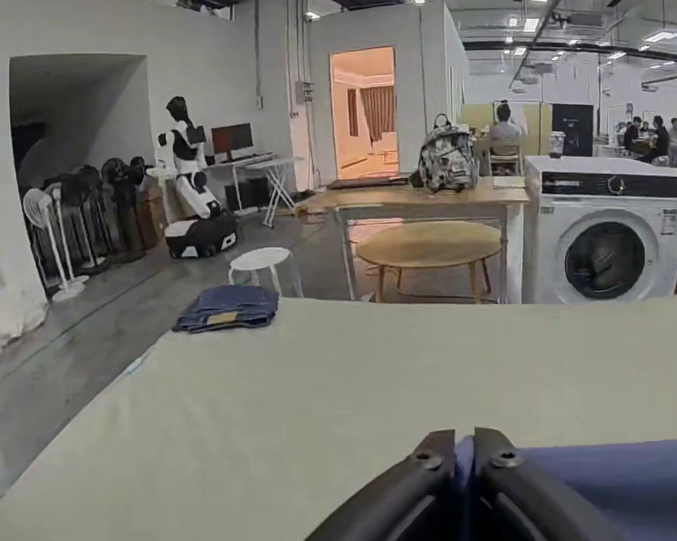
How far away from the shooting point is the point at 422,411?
0.614m

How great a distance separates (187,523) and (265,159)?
5.661 metres

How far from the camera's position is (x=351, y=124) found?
6.789 metres

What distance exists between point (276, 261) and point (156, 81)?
3957mm

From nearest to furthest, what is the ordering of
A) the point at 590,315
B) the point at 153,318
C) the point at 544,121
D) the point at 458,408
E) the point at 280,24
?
the point at 458,408 < the point at 590,315 < the point at 153,318 < the point at 280,24 < the point at 544,121

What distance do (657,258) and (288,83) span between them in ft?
18.940

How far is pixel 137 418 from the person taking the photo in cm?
67.7

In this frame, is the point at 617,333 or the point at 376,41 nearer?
the point at 617,333

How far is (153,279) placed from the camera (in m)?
3.482

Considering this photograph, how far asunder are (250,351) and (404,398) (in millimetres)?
385

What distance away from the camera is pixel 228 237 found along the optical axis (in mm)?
3806

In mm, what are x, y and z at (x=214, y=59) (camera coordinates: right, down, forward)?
(-2069, -3088, 5156)

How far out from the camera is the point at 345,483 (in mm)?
498

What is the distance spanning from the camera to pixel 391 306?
100.8 centimetres

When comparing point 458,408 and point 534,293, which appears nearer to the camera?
point 458,408

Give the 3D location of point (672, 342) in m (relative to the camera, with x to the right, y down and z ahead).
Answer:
(0.705, 0.166, 0.589)

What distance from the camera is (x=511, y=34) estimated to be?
21.011 ft

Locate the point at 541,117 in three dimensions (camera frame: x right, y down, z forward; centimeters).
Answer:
(392.6, -317.9, 651.1)

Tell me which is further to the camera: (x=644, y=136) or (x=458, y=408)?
(x=644, y=136)

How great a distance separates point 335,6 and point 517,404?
23.399 ft

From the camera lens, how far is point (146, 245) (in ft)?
14.689

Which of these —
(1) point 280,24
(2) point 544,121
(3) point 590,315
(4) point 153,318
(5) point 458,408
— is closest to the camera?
(5) point 458,408

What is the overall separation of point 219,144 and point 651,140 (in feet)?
24.745
